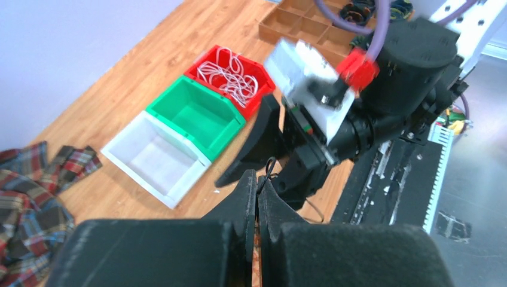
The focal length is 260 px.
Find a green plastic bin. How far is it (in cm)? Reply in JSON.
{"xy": [196, 112], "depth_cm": 63.5}
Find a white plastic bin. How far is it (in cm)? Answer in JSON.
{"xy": [157, 156], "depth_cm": 58.0}
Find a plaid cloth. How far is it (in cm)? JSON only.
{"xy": [37, 220], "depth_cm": 50.1}
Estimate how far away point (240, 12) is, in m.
0.817
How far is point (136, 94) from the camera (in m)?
0.679
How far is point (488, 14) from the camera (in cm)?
24.6
